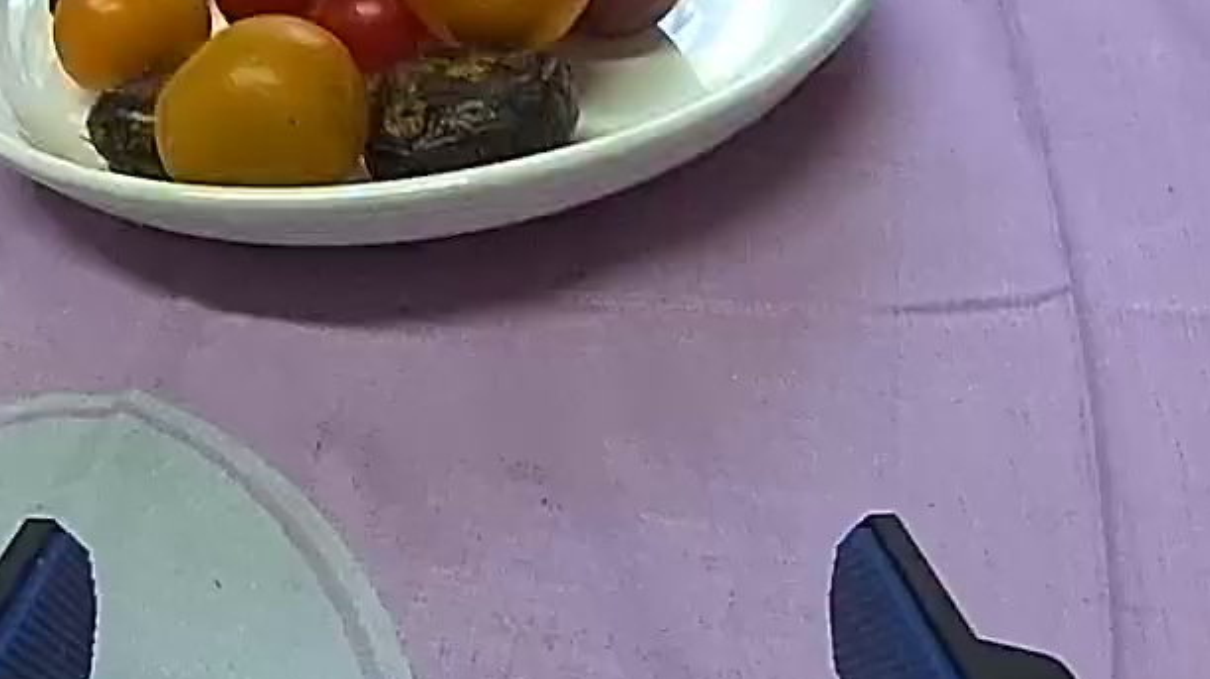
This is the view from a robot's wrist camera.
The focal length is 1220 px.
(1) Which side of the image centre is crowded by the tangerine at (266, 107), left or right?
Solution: left
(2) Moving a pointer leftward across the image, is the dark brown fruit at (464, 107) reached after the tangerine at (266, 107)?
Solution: no
